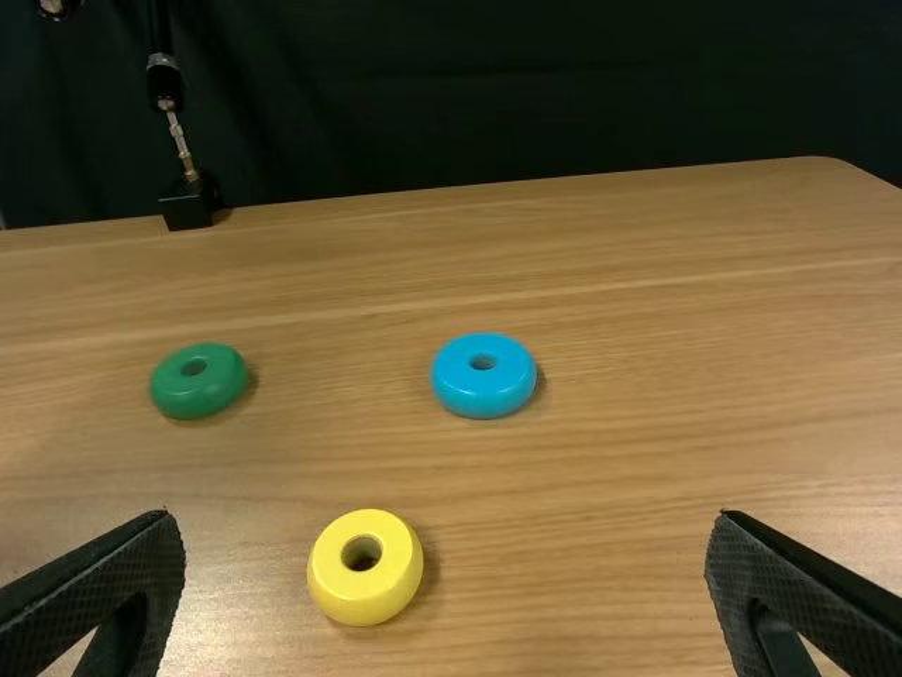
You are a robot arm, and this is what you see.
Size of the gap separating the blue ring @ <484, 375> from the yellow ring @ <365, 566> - 8.2cm
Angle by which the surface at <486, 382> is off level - 5°
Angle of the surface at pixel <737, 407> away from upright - 90°
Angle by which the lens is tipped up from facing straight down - 53°
